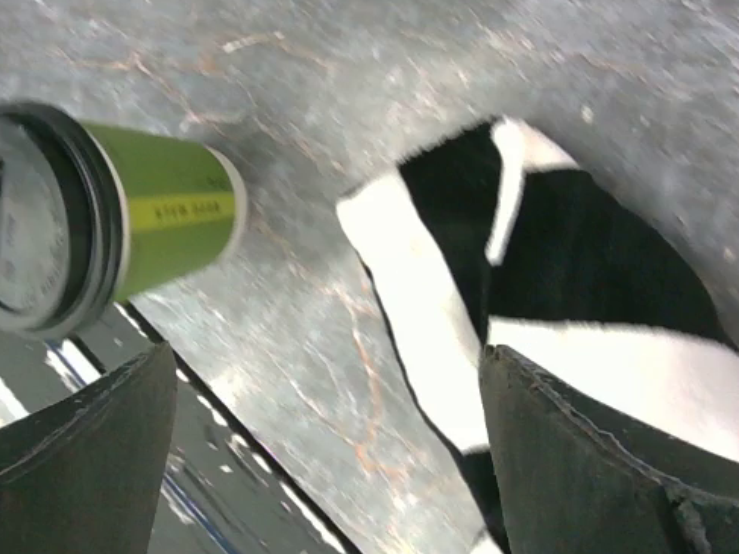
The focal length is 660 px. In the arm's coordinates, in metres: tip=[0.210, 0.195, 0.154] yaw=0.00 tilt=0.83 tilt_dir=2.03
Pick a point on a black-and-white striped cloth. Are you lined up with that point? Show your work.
Black-and-white striped cloth: pixel (513, 260)
Where the gripper would land if it went straight down: (473, 278)
Error right in the image ≈ 0.021 m
Error up in the image ≈ 0.012 m
Image right, in the arm's axes = (cos(yaw), sin(yaw)) = (cos(0.00), sin(0.00)) = (1.000, 0.000)
Image up, in the arm's axes = (-sin(yaw), cos(yaw)) = (0.000, 1.000)
Move = error right × image right + error up × image up = 0.021 × (1.000, 0.000) + 0.012 × (0.000, 1.000) = (0.021, 0.012) m
New position = tip + move = (0.210, 0.195) + (0.021, 0.012) = (0.231, 0.207) m
Length of the move = √(0.021² + 0.012²) = 0.024 m
Lined up (within 0.02 m)? 0.024 ≥ 0.02, so no
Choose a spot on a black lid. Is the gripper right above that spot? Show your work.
Black lid: pixel (22, 205)
Where the gripper would land if it went straight down: (473, 278)
Error right in the image ≈ -0.135 m
Error up in the image ≈ 0.031 m
Image right, in the arm's axes = (cos(yaw), sin(yaw)) = (cos(0.00), sin(0.00)) = (1.000, 0.000)
Image up, in the arm's axes = (-sin(yaw), cos(yaw)) = (0.000, 1.000)
Move = error right × image right + error up × image up = -0.135 × (1.000, 0.000) + 0.031 × (0.000, 1.000) = (-0.135, 0.031) m
New position = tip + move = (0.210, 0.195) + (-0.135, 0.031) = (0.075, 0.226) m
Length of the move = √((-0.135)² + 0.031²) = 0.139 m
Lined up (within 0.02 m)? 0.139 ≥ 0.02, so no
